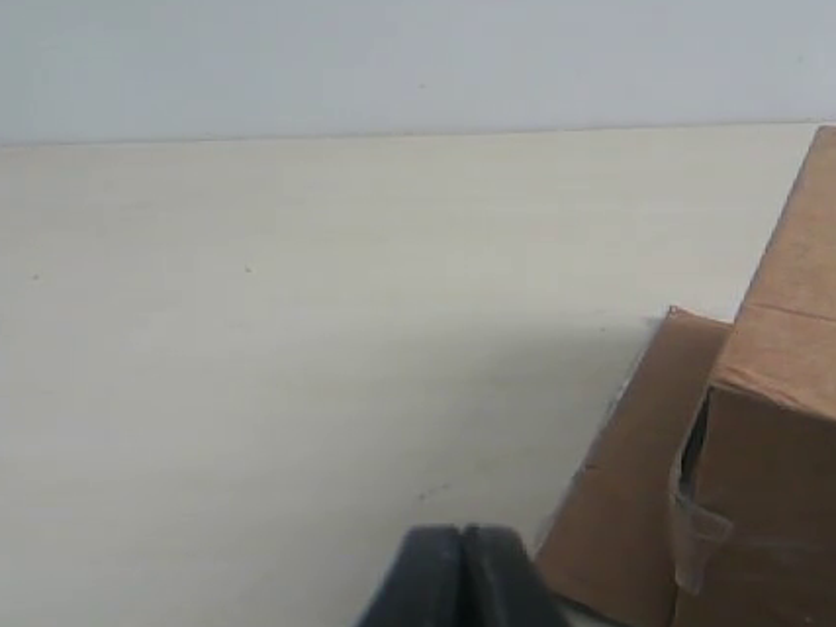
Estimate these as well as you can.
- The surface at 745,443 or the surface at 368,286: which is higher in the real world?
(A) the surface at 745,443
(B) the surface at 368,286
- A
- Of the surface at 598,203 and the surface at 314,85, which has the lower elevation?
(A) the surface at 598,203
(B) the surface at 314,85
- A
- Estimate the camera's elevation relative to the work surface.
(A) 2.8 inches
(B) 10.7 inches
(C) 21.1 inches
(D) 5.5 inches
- B
